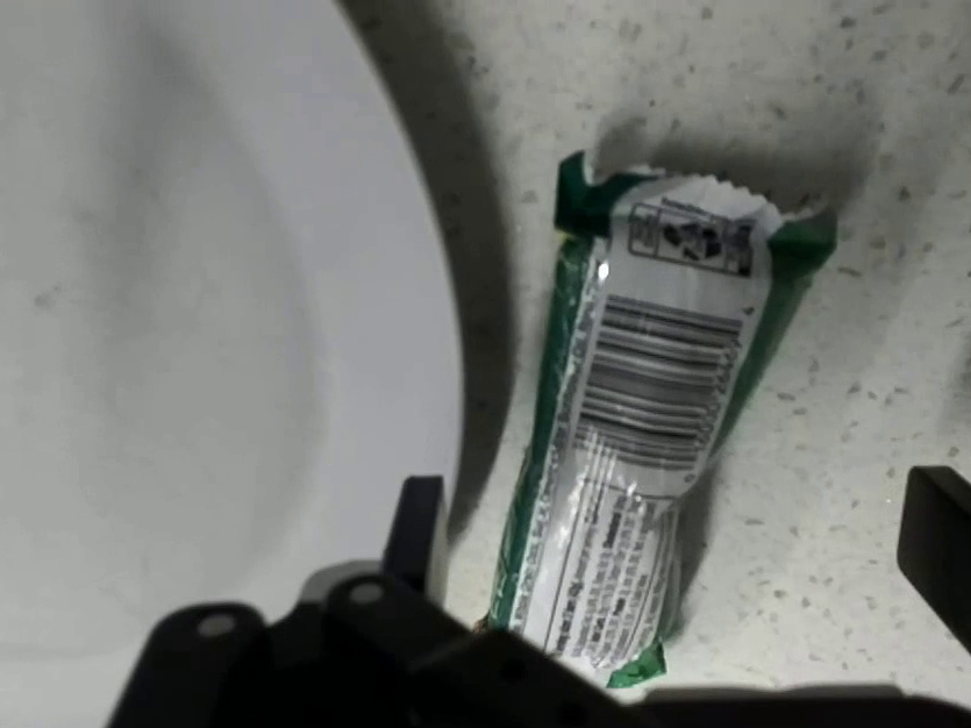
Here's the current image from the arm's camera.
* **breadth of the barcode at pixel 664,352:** 2.6 cm
